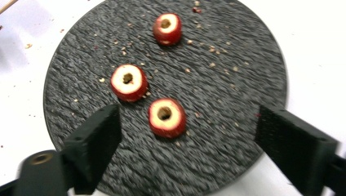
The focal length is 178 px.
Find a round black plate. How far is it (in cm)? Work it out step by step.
Location: (228, 82)
Opposite edges: (44, 98), (286, 98)
Span in the image = 286 - 44 = 242 px
True span ≈ 20.1 cm
Depth = focal length · true span / span in the image = 178 · 20.1 / 242 = 14.8 cm
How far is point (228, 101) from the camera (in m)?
0.15
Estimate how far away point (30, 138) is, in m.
0.17
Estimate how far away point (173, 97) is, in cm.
15.9
